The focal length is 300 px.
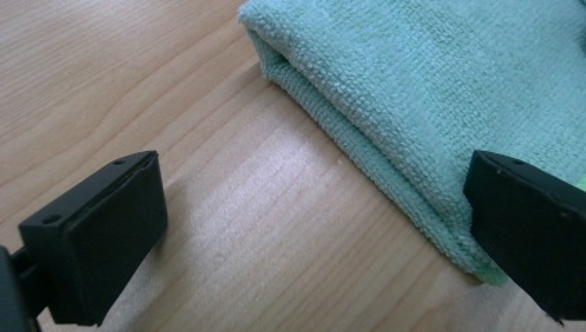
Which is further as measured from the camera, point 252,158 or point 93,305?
point 252,158

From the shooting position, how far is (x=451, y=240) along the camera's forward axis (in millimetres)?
85

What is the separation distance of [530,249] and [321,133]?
0.069 meters

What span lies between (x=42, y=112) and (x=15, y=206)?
0.116 ft

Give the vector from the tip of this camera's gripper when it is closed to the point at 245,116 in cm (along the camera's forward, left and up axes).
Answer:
(0.0, 2.8, 2.0)

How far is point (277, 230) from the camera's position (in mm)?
96

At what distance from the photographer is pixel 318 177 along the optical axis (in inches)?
4.10

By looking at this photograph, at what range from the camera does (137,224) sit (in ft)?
0.237

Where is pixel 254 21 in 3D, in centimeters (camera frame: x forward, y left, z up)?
(9.3, 1.2, 4.5)

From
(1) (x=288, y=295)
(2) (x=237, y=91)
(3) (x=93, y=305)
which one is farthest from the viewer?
(2) (x=237, y=91)

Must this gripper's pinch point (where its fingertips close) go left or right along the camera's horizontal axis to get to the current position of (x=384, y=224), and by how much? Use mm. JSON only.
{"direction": "right", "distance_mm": 20}

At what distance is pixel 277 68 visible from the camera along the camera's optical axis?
0.104 metres

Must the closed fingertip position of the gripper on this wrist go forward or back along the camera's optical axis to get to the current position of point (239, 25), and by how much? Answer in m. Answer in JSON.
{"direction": "forward", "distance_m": 0.018}

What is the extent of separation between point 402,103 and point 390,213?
0.036m

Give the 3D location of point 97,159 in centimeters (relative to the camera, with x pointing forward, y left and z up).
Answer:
(10.3, 6.8, 0.2)

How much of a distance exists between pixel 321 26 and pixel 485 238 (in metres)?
0.077

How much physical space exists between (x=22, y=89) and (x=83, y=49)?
2.6 centimetres

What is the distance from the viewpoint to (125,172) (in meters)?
0.070

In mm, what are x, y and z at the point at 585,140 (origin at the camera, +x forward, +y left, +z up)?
(101, -99, 9)

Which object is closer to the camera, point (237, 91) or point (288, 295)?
point (288, 295)

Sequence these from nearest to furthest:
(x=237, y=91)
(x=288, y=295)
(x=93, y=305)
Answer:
(x=93, y=305) < (x=288, y=295) < (x=237, y=91)

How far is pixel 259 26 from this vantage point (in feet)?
0.308

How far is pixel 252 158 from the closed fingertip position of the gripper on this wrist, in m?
0.025

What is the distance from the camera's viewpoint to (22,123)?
107mm

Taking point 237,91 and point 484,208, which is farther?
point 237,91

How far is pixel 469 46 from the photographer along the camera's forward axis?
10.5 cm

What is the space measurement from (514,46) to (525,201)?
0.075m
